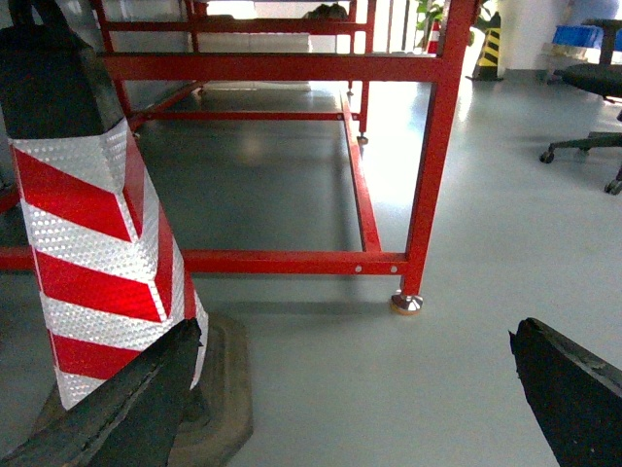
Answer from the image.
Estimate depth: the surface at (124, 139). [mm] approx. 478 millimeters
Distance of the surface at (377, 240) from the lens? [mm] approx. 1005 millimeters
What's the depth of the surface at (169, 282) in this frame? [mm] approx. 562 millimeters
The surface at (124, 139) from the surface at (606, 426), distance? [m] approx. 0.525 meters
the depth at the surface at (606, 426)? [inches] approx. 2.8 inches
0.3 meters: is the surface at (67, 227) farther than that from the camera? yep
